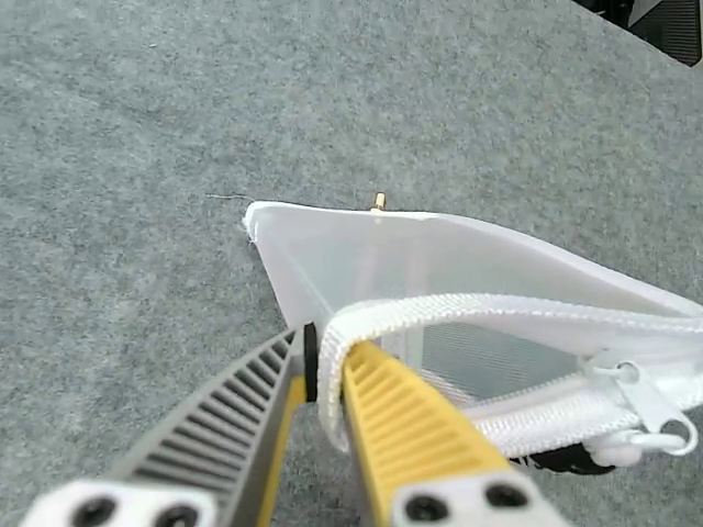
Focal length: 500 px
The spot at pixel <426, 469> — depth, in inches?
I'd say 3.3 in.
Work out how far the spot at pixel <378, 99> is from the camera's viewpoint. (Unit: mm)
About 341 mm.
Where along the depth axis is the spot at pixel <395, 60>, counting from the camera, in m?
It's about 0.354 m away.
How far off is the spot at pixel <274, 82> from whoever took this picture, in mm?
The depth is 320 mm.
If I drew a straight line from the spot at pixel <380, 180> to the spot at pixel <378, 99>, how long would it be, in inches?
It's about 2.4 in.
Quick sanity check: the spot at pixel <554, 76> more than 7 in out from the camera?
yes
